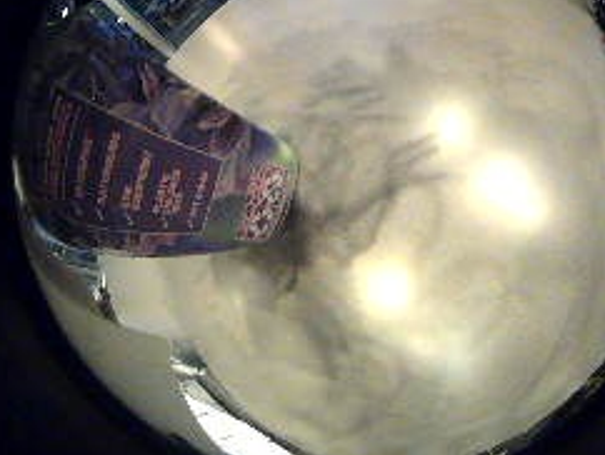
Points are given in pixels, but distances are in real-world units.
distance between point column 436, row 316 and point column 451, row 233: 1.9 inches
point column 421, row 198 observed depth: 3.5 inches
sensor-to-point column 451, row 233 distance: 3.3 inches
point column 436, row 316 distance from lens: 3.6 inches
